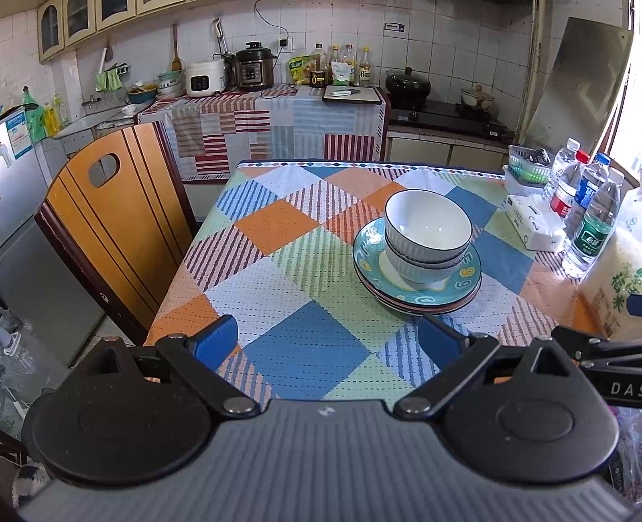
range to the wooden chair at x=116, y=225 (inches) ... 21
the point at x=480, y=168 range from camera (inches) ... 58
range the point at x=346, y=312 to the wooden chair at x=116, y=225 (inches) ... 20
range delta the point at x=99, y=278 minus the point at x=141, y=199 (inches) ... -6
